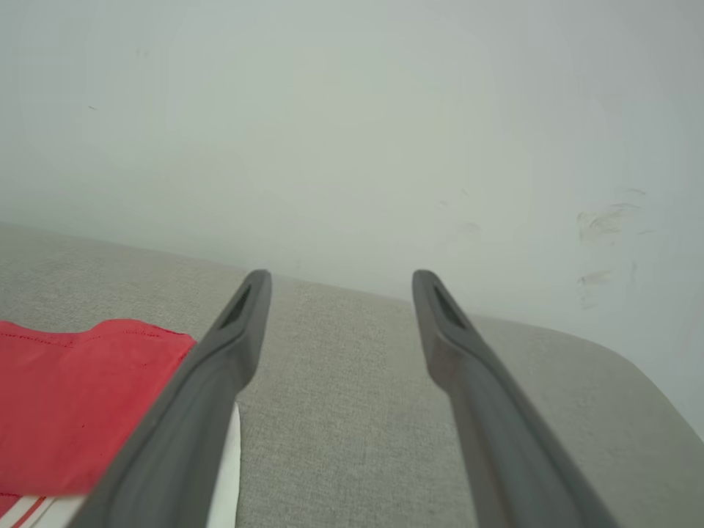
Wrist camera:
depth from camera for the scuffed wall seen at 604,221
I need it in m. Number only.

0.544

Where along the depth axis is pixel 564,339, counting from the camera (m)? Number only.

0.453

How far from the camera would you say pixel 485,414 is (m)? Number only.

0.068

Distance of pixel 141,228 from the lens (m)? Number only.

0.653

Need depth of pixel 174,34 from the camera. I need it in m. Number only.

0.513

